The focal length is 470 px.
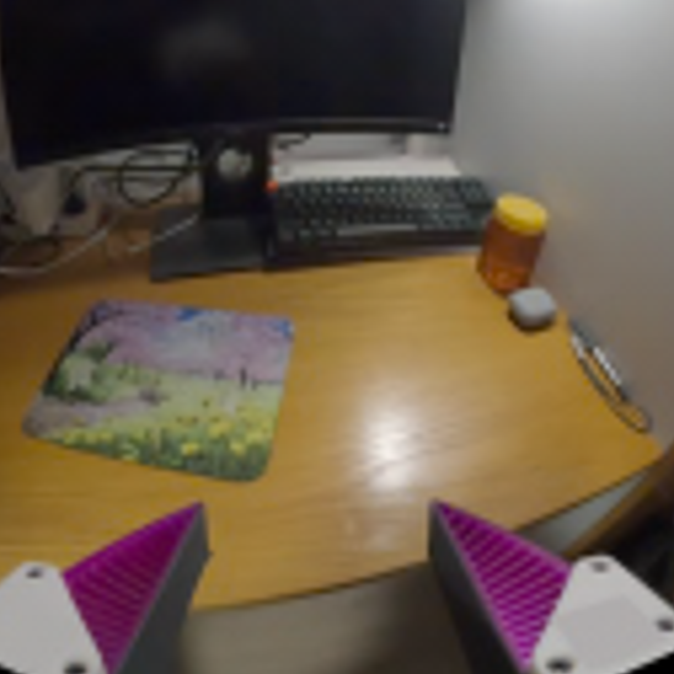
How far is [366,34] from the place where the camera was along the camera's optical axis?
0.457m

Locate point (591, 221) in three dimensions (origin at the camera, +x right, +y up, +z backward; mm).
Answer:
(324, 145, -520)

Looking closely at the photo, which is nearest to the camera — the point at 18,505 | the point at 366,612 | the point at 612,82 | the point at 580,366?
the point at 18,505

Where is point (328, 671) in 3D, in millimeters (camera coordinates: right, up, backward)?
(-12, -810, -920)

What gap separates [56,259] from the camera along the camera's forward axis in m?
0.604

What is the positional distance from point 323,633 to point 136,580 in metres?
1.119

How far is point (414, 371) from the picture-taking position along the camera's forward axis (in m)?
0.510

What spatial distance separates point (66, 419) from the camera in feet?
1.354

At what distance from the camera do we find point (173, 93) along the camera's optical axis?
44.5 cm

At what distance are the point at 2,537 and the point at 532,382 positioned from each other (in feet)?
1.907

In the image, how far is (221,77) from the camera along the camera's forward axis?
0.449 meters

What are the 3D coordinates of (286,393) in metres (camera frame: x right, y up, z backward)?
(-0.051, -0.057, -0.473)

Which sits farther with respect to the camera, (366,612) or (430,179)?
(366,612)

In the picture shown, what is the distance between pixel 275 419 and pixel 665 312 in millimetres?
444

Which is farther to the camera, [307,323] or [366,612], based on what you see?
[366,612]

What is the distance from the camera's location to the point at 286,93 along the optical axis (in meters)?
0.483

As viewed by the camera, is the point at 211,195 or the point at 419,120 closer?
the point at 419,120

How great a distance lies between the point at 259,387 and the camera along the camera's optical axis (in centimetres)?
47.0

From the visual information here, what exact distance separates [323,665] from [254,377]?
0.883 m

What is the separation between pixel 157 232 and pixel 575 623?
2.253ft

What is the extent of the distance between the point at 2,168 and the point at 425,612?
1.363 m

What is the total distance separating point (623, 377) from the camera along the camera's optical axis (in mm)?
511

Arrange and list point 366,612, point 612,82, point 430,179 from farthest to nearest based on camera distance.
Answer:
point 366,612
point 430,179
point 612,82
